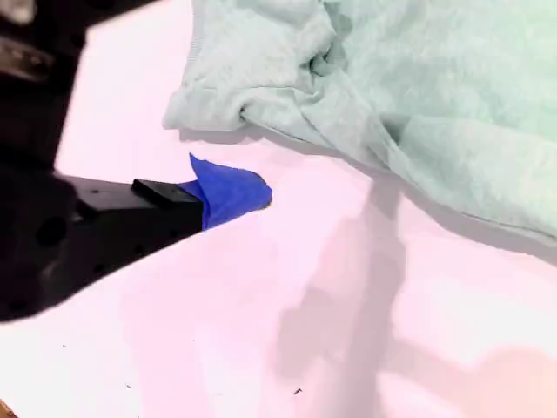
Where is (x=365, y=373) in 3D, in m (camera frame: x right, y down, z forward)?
(0.030, 0.083, 0.167)

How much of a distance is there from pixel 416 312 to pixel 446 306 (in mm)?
13

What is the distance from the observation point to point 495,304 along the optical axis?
14.1 centimetres

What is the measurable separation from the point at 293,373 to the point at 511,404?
9.5cm

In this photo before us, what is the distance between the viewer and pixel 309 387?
0.602 feet

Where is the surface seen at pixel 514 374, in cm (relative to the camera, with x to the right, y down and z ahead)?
(7.6, 6.7, 13.5)

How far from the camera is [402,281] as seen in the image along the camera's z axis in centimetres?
16.1

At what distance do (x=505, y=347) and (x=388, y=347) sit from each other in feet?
0.147

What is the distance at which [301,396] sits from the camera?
0.185 meters

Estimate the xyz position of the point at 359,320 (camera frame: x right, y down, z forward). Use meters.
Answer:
(0.028, 0.060, 0.172)

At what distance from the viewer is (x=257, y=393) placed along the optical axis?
20.1cm

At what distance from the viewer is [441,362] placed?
150 millimetres

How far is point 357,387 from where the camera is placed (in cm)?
16.9

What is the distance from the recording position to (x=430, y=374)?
152mm

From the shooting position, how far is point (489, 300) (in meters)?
0.142
